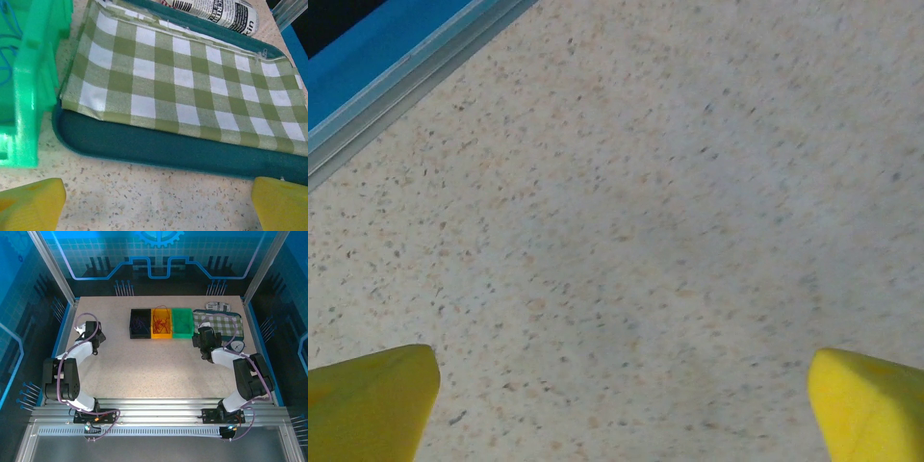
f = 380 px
Projected onto the approach axis, the distance from the fingertips to the blue edge rail near column 395, row 57 comes to seven inches.
The gripper is lined up with the blue edge rail near column 395, row 57 once it moves five inches to the left and three inches up.
